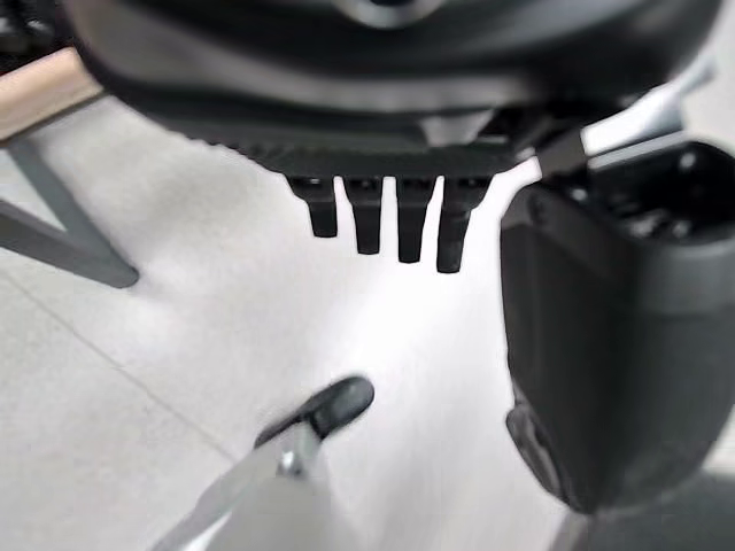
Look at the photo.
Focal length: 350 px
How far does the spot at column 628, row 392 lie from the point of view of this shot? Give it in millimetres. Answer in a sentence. The spot at column 628, row 392 appears at a camera distance of 59 millimetres.
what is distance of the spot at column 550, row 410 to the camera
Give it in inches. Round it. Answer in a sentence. The camera sees the spot at column 550, row 410 at a depth of 3 inches.
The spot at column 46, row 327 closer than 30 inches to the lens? yes
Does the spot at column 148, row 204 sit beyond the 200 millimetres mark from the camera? yes
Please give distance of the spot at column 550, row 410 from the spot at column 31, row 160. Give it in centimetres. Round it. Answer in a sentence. The Euclidean distance from the spot at column 550, row 410 to the spot at column 31, row 160 measures 68 centimetres.
